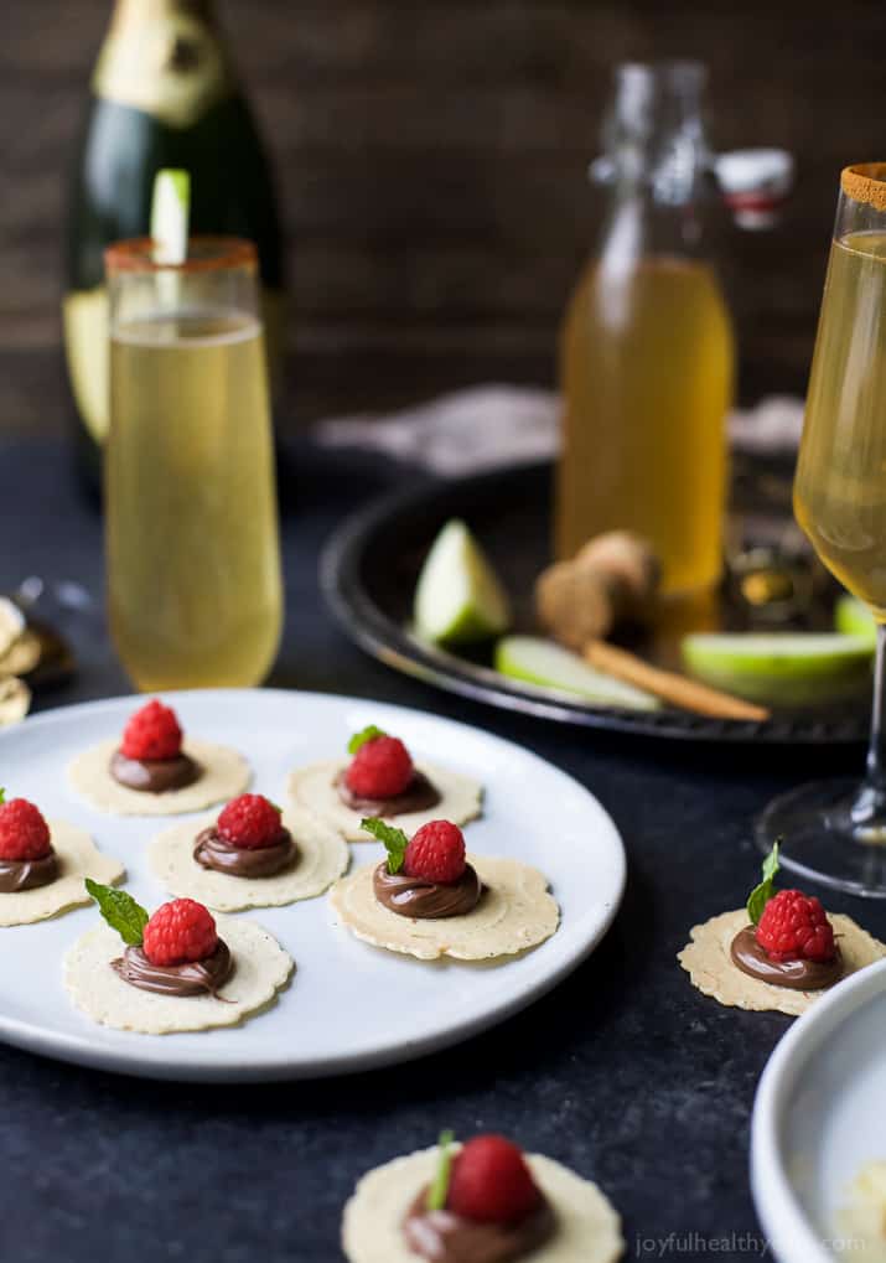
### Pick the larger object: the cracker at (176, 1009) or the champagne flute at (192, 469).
the champagne flute

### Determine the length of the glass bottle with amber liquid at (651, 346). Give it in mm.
roughly 201mm

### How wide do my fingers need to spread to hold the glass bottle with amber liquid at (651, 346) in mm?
roughly 64mm

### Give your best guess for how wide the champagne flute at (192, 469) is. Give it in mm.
roughly 54mm

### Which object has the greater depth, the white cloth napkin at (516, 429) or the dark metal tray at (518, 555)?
the white cloth napkin

